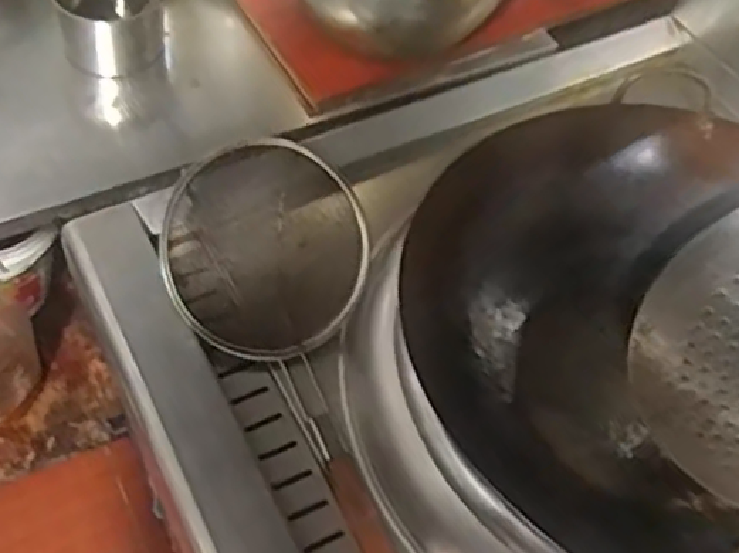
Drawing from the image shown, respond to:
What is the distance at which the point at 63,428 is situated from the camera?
4.733ft

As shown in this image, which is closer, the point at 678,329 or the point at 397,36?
the point at 678,329

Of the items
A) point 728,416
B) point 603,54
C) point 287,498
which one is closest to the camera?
point 728,416

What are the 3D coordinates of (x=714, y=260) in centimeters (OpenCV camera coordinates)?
(26.5, -1.5, 70.4)

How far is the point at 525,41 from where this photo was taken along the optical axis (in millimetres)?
1067

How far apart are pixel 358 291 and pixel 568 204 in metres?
0.23

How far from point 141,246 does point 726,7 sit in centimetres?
80.2

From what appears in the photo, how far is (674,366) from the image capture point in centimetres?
65.9

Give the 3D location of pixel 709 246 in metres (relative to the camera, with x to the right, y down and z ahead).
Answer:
(0.263, -0.027, 0.708)

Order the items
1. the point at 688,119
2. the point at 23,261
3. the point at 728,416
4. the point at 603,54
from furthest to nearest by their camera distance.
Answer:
the point at 23,261
the point at 603,54
the point at 688,119
the point at 728,416

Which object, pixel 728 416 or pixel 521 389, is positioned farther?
pixel 521 389

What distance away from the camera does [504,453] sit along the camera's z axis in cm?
79.5

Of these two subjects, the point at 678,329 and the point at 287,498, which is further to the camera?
the point at 287,498

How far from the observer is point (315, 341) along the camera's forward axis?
33.19 inches

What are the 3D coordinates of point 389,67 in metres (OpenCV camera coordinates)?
(0.020, -0.241, 0.946)

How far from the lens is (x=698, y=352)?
67.7 cm

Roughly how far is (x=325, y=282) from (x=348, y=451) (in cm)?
17.1

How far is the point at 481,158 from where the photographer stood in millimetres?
822

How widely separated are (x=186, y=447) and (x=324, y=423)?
14.9 cm

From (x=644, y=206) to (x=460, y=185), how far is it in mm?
204

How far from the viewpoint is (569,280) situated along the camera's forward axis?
2.875 ft

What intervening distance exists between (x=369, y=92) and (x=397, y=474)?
0.43m

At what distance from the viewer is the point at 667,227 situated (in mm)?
901
